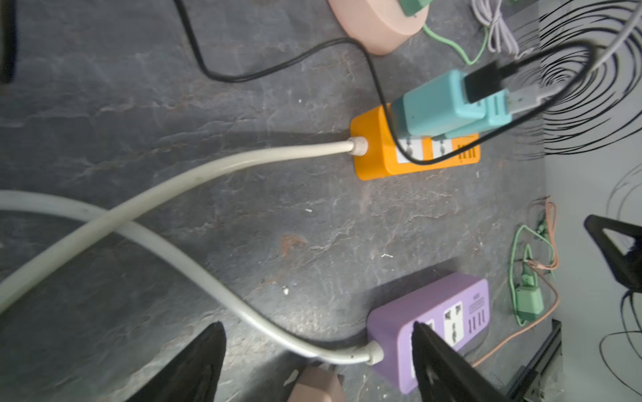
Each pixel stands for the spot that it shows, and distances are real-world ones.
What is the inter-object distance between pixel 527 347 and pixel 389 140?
502 mm

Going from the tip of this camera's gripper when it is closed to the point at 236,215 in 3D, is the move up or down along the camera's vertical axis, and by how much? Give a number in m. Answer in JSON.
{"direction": "up", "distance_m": 0.045}

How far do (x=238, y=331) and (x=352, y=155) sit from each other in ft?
0.460

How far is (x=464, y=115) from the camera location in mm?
133

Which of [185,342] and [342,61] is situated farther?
[342,61]

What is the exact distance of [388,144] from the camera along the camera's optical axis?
0.530ft

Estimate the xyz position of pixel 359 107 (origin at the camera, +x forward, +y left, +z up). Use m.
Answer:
(0.189, -0.035, 0.076)

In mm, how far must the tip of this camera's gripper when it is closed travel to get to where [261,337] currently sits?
63

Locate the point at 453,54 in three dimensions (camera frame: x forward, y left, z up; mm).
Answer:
(279, -168, 175)

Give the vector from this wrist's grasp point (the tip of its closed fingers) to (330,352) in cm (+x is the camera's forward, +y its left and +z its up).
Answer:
(6.4, -0.9, -4.7)

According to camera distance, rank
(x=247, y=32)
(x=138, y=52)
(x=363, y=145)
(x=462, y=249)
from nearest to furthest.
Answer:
1. (x=138, y=52)
2. (x=247, y=32)
3. (x=363, y=145)
4. (x=462, y=249)

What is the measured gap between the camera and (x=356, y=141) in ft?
0.540

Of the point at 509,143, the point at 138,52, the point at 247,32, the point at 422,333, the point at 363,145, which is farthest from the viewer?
the point at 509,143

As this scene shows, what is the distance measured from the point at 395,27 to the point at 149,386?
0.231 meters

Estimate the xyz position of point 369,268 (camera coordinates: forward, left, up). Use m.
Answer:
(0.191, -0.043, -0.051)

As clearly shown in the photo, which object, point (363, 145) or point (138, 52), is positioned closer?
point (138, 52)

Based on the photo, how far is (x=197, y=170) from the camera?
10.5 centimetres

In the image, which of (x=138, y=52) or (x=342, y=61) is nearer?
(x=138, y=52)

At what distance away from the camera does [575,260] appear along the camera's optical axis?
50.3 centimetres

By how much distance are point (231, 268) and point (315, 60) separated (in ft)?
0.480

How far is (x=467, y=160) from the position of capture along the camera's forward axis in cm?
23.0

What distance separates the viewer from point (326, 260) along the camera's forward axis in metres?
0.167

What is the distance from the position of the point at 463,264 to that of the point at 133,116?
34.0 centimetres

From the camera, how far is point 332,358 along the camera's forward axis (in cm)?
15.8

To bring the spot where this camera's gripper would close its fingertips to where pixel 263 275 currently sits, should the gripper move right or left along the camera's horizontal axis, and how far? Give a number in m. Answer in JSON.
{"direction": "left", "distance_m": 0.034}

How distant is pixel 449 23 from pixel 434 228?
0.238 m

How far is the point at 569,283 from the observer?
51.1cm
